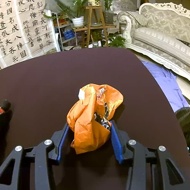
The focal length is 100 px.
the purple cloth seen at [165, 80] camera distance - 107.8 centimeters
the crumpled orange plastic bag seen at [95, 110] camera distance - 10.1 centimeters
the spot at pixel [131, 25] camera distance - 117.6 centimeters
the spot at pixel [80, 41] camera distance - 147.6 centimeters
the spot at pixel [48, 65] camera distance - 22.9 centimeters
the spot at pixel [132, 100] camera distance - 15.3 centimeters
